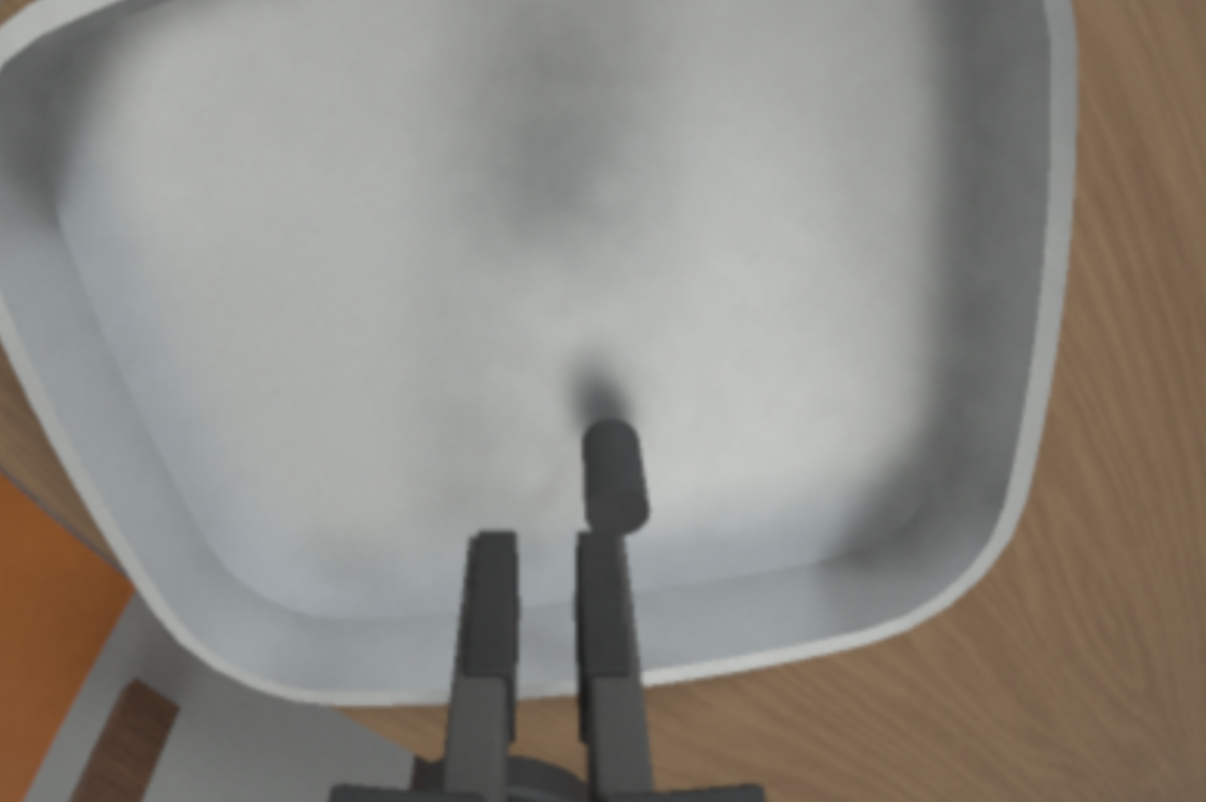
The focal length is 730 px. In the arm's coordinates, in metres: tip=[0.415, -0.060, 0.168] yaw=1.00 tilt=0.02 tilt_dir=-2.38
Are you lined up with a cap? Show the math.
Cap: at (613, 477)
Spot straight below the gripper: (552, 321)
Gap right in the picture ≈ 0.016 m
Gap up in the picture ≈ -0.030 m
Picture right, in the arm's axes = (cos(yaw), sin(yaw)) = (cos(1.00), sin(1.00)) = (0.540, 0.841)
Picture up, in the arm's axes = (-sin(yaw), cos(yaw)) = (-0.841, 0.540)
Move = gap right × picture right + gap up × picture up = 0.016 × (0.540, 0.841) + (-0.030) × (-0.841, 0.540) = (0.034, -0.003) m
New position = tip + move = (0.415, -0.060) + (0.034, -0.003) = (0.449, -0.063) m
Distance to move = √(0.034² + (-0.003)²) = 0.034 m
Lined up (within 0.02 m)? 0.034 ≥ 0.02, so no
